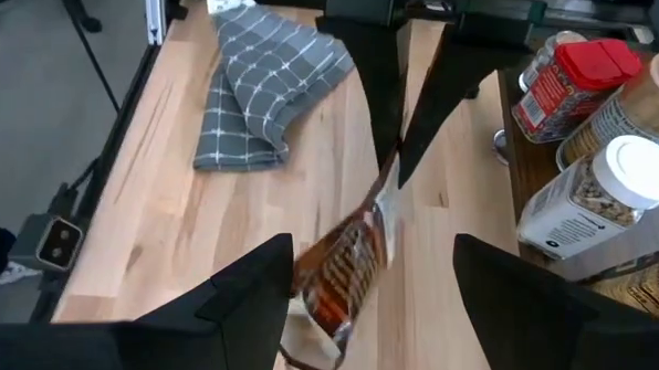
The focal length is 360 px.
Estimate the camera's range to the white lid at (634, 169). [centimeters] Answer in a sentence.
The camera sees the white lid at (634, 169) at a depth of 20.3 cm.
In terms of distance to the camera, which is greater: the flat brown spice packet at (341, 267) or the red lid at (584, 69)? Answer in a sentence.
Of the flat brown spice packet at (341, 267) and the red lid at (584, 69), the more remote from the camera is the red lid.
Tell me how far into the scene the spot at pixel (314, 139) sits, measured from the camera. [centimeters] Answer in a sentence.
The camera is separated from the spot at pixel (314, 139) by 46.6 cm.
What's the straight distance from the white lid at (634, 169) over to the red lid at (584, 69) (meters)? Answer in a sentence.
The distance separating the white lid at (634, 169) and the red lid at (584, 69) is roughly 0.111 m.
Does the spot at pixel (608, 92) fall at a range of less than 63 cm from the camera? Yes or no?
Yes
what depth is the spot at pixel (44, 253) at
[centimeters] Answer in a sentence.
Along the camera's viewing axis, the spot at pixel (44, 253) is 33.8 cm out.
